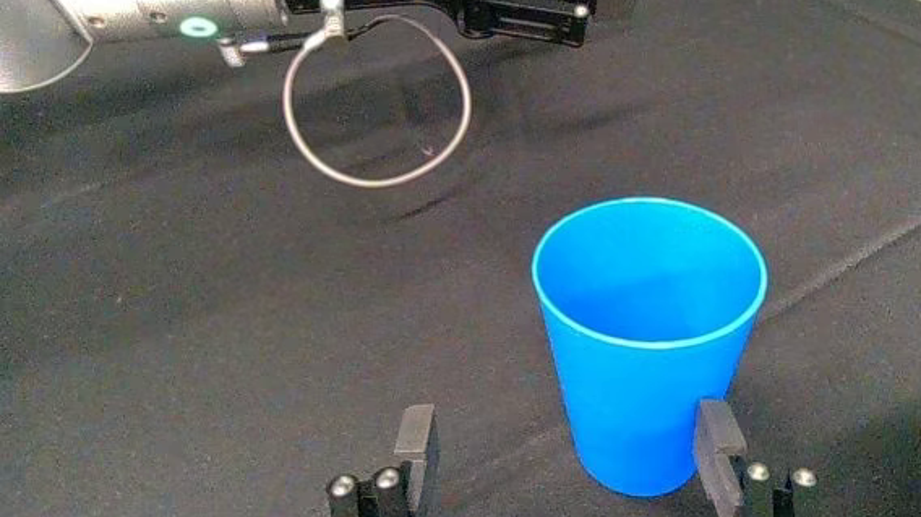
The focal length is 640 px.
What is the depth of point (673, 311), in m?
0.215
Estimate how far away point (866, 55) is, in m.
0.397
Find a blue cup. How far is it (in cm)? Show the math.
Location: (651, 287)
Opposite edges: (579, 455), (677, 203)
Span in the image = √((677 - 579)² + (455 - 203)²) = 270 px
True span ≈ 9.2 cm
Depth = focal length × true span / span in the image = 640 × 9.2 / 270 = 21.8 cm
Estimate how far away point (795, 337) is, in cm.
25.5
